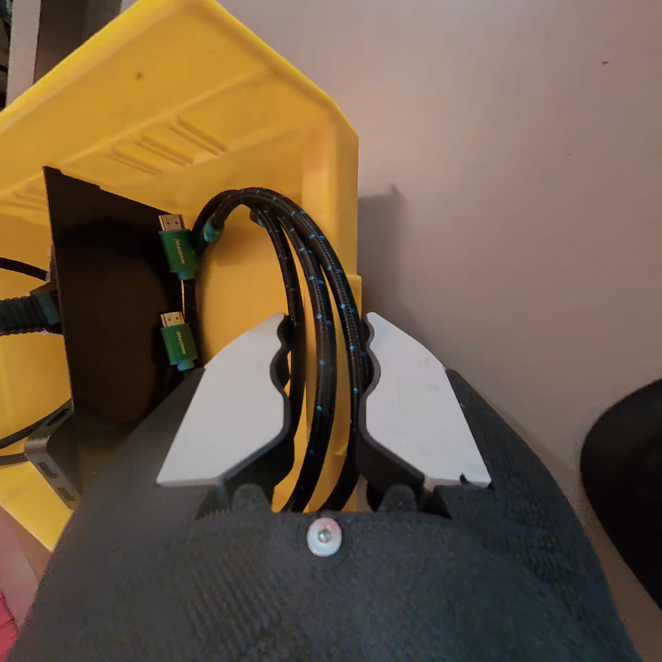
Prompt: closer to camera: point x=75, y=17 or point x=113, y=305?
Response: Point x=113, y=305

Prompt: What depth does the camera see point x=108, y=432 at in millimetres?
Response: 181 mm

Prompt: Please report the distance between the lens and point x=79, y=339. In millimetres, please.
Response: 164 mm

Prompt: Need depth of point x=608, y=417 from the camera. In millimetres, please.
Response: 117 mm

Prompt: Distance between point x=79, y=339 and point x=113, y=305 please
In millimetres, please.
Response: 26 mm

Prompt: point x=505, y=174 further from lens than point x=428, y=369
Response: Yes

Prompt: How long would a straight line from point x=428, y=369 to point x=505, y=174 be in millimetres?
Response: 99 mm

